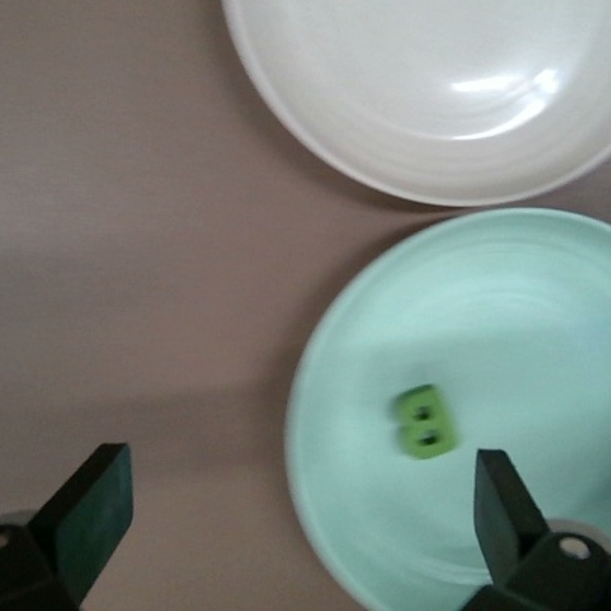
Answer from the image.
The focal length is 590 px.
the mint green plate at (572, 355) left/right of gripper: right
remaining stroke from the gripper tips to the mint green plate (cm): 11
